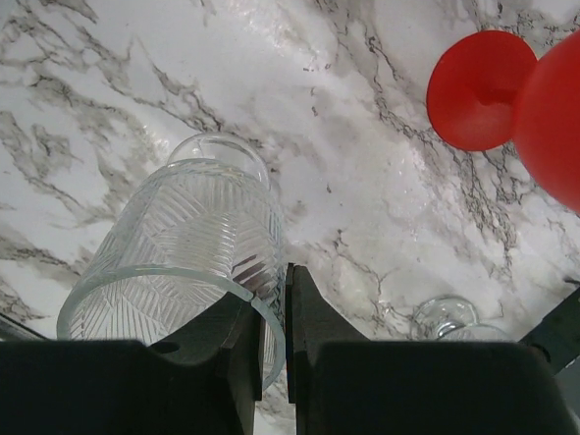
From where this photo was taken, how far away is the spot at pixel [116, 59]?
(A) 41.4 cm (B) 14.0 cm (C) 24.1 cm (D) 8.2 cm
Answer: C
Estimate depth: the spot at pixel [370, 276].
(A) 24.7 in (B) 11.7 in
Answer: B
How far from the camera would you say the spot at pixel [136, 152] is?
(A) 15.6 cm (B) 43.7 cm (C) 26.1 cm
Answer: C
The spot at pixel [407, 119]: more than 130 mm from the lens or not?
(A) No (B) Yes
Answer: B
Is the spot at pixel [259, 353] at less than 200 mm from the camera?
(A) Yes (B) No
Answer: A
